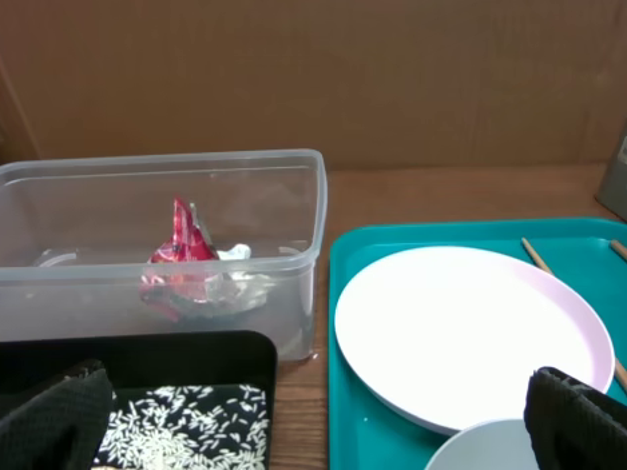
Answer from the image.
Say how far the tool tip is from the white plate at (457, 317).
Answer:
26.9 cm, roughly.
How much reach is still needed along the approach axis to get level with the white bowl at (489, 447)?
Answer:
Estimated 7.4 cm.
The white bowl at (489, 447): does the gripper go up or down in its camera picture to point straight at it?
Answer:
Down from the camera's view.
